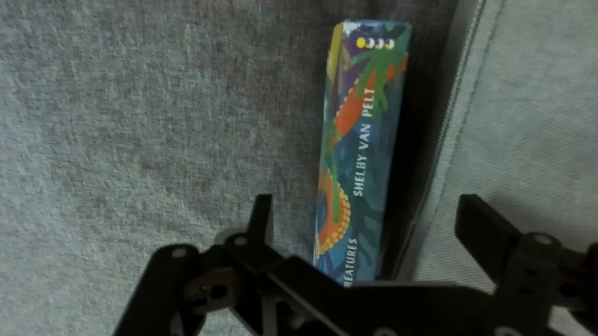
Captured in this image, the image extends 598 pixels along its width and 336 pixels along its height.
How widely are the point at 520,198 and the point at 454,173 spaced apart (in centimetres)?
3.2

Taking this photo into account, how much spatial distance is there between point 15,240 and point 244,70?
1.251 ft

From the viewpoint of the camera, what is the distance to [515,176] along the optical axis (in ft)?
0.482

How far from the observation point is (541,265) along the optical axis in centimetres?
9.5

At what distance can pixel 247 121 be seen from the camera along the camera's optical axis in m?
0.318

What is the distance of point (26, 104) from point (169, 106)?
0.142 metres

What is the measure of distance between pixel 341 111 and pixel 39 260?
1.549 feet

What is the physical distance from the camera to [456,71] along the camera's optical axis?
164 mm

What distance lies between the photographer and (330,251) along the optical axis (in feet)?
0.682

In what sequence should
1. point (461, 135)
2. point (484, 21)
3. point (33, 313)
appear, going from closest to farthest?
point (484, 21), point (461, 135), point (33, 313)

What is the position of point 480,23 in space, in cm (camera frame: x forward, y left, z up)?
(14.5, -7.6, 6.2)

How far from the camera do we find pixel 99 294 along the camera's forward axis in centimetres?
45.3

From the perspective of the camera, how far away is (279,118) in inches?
12.43

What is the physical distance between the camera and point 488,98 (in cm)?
14.9

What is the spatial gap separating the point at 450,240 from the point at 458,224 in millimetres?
28

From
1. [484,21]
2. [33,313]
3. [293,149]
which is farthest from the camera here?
[33,313]

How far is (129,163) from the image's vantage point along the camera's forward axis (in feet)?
1.131

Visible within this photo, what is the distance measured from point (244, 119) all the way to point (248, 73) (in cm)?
4.3

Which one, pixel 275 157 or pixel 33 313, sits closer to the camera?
pixel 275 157

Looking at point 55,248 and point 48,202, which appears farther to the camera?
point 55,248

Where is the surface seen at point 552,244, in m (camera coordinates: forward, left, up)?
(0.113, -0.083, -0.025)

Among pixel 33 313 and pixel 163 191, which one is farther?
pixel 33 313

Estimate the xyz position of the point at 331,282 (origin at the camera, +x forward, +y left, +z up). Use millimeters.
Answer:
(88, -8, -29)
